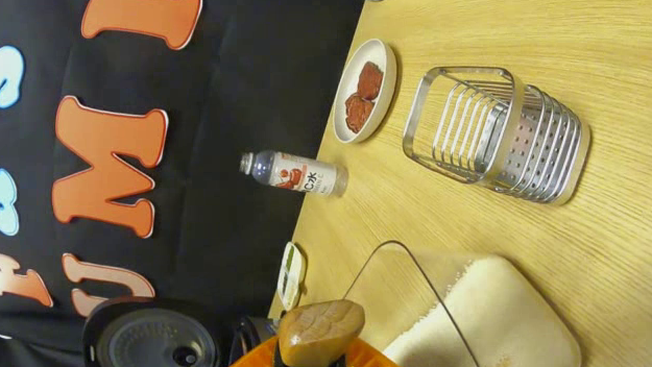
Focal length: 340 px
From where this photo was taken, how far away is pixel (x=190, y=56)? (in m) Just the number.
0.673

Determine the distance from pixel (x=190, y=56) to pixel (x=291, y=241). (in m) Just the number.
0.616

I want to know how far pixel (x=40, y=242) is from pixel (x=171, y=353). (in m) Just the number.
0.672

